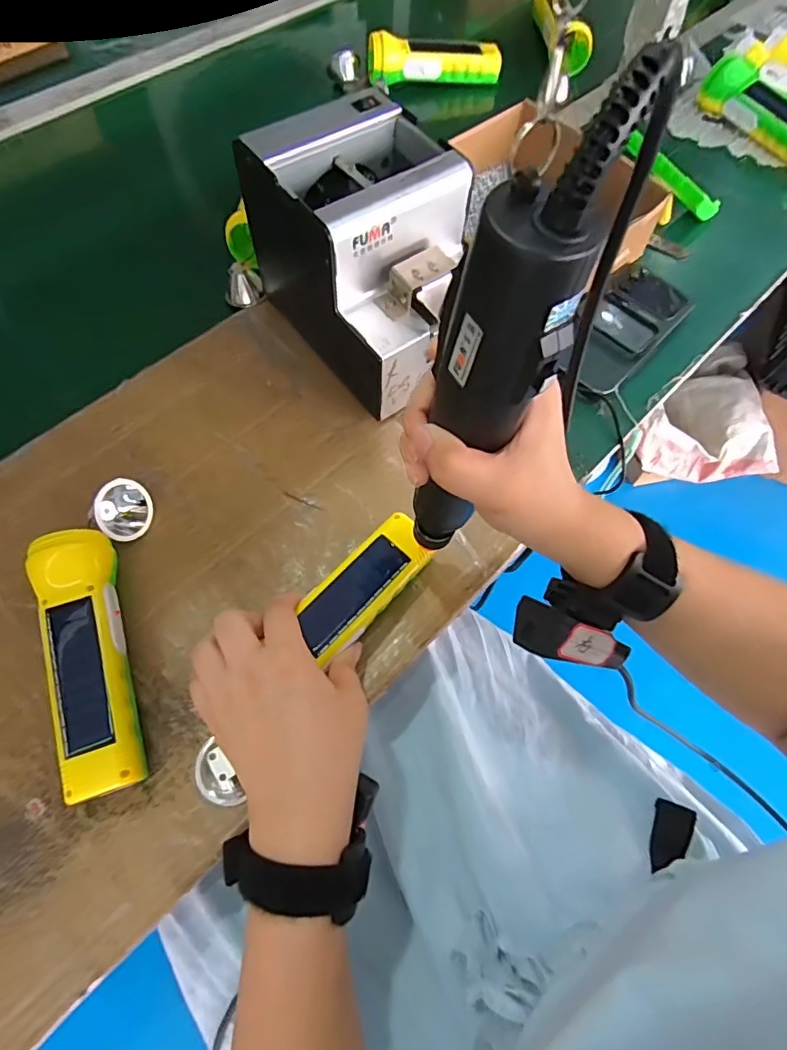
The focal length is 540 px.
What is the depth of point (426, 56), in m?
0.648
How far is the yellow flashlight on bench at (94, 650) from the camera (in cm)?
34.5
